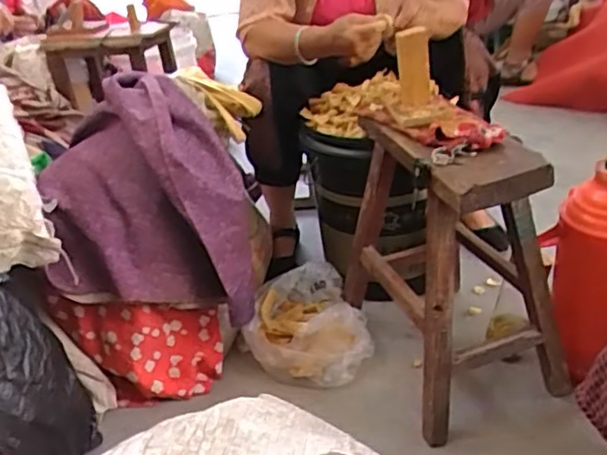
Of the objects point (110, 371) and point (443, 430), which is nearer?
point (443, 430)

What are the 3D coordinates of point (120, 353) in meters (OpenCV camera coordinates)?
(-0.318, 0.220, 1.133)

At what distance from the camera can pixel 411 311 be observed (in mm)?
1030

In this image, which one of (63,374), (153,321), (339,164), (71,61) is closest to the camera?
(63,374)

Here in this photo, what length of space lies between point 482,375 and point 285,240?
56.4 centimetres

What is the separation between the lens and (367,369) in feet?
3.828

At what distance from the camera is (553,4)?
259.3 centimetres

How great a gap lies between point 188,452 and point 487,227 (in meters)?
0.959

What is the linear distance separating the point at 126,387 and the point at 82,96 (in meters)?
1.250

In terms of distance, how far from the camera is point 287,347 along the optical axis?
118.5 centimetres

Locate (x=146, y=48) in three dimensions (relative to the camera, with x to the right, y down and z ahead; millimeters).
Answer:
(-473, -540, 1968)

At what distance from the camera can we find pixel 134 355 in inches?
44.64

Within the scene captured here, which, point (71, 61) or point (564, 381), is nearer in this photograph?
point (564, 381)

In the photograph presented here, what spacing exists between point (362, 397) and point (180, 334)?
0.350m

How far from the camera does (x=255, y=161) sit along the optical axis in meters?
1.464

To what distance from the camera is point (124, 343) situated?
1.136 meters

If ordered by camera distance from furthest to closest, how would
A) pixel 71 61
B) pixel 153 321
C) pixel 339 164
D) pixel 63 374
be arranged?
pixel 71 61, pixel 339 164, pixel 153 321, pixel 63 374

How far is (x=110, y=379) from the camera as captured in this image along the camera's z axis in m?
1.174

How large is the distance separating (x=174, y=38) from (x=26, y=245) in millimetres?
1716

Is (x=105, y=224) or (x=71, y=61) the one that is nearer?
(x=105, y=224)

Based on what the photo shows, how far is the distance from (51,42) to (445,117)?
1.423 m

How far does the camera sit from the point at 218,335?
123.0 cm

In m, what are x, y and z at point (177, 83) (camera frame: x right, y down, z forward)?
(-0.233, -0.268, 1.209)
